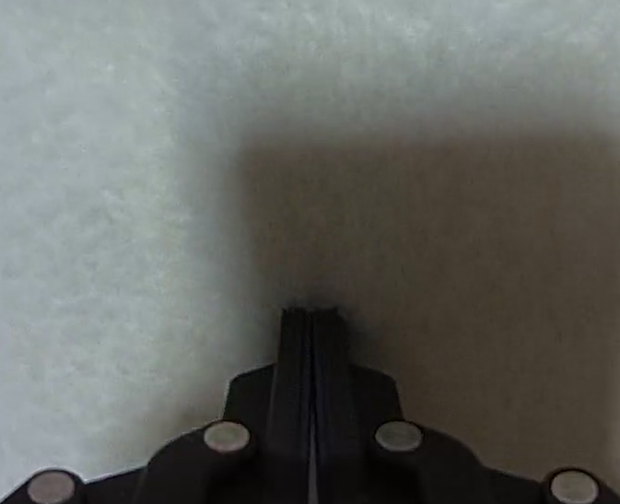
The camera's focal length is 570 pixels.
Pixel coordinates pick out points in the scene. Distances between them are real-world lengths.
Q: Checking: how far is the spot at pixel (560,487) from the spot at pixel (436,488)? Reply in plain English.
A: Somewhere around 0.7 in.
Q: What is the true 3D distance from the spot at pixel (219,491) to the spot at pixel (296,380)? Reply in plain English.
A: approx 1.1 in
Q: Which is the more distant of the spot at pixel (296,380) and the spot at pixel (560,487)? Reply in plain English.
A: The spot at pixel (296,380) lies farther out.
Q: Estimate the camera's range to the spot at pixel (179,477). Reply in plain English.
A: The depth is 2.8 in.
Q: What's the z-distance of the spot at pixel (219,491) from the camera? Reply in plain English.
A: I'd estimate 3.0 in.
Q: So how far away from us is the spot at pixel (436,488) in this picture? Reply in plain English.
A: Maybe 2.8 in.
